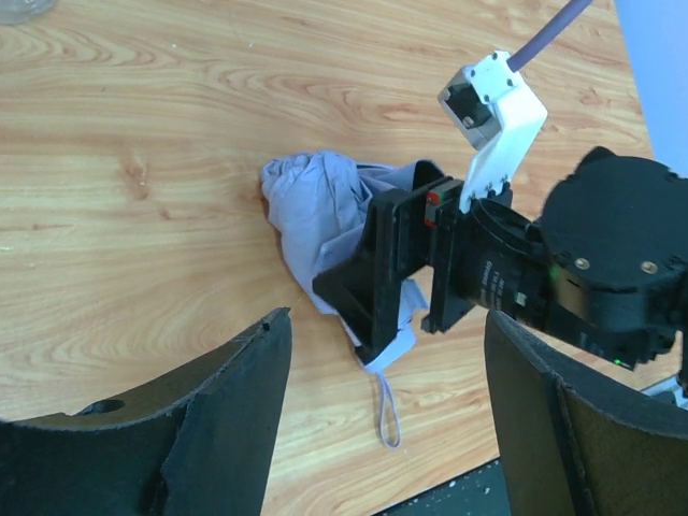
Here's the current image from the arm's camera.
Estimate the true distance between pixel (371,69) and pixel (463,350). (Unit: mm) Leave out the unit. 299
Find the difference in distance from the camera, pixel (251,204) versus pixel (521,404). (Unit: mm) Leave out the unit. 280
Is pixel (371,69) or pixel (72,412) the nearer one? pixel (72,412)
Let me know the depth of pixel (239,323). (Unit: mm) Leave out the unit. 359
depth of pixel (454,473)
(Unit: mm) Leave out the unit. 419
